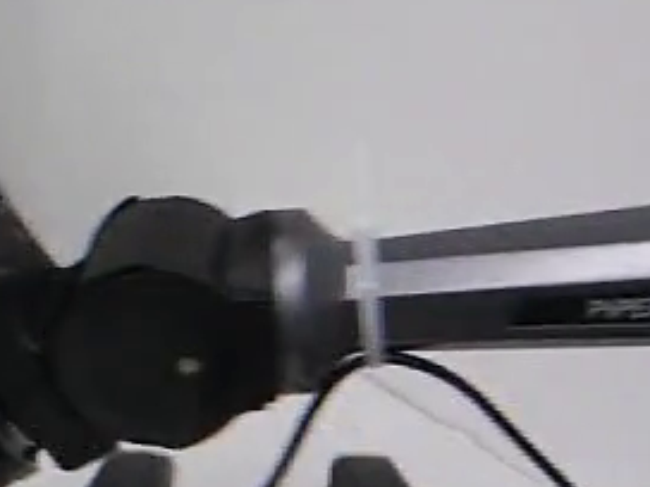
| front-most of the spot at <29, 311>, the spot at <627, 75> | the spot at <29, 311> |
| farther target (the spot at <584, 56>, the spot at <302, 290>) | the spot at <584, 56> |
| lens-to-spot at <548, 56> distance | 78.5 centimetres |
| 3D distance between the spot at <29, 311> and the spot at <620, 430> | 59.6 centimetres |
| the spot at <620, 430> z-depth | 83.7 centimetres |
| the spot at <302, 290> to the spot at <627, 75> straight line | 48.5 centimetres |
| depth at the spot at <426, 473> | 84.5 centimetres |
